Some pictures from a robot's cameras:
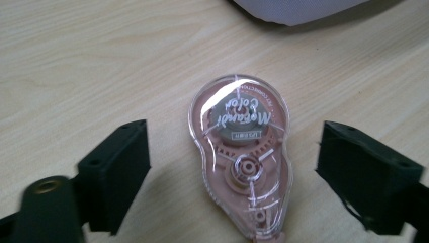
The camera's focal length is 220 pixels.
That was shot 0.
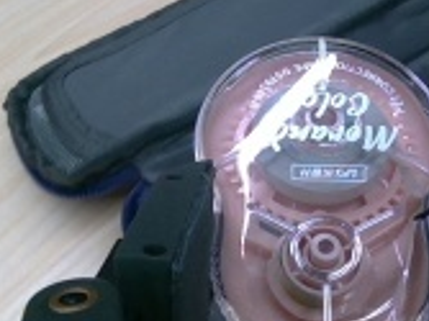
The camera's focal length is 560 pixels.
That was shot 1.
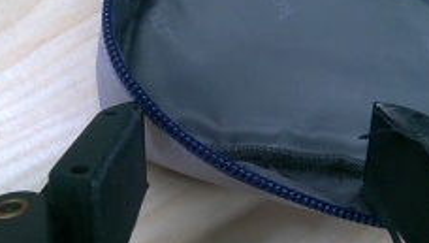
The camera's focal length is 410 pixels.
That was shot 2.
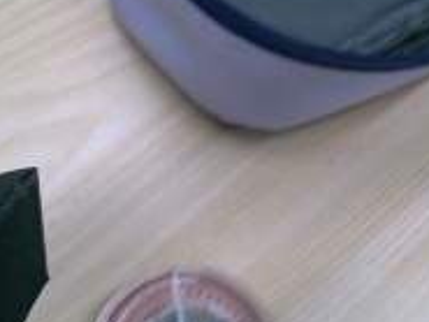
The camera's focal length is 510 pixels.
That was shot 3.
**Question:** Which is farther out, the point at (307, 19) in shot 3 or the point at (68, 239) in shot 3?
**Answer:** point at (307, 19) in shot 3

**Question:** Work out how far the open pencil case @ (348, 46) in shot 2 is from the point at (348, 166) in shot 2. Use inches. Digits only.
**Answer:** 2.2

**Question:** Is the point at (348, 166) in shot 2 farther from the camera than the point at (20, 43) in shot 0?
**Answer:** No.

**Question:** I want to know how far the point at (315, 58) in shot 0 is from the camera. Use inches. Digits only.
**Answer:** 5.9

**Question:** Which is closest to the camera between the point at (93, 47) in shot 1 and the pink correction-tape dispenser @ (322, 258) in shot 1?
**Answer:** pink correction-tape dispenser @ (322, 258) in shot 1

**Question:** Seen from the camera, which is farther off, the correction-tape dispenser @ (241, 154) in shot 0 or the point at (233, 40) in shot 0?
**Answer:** point at (233, 40) in shot 0

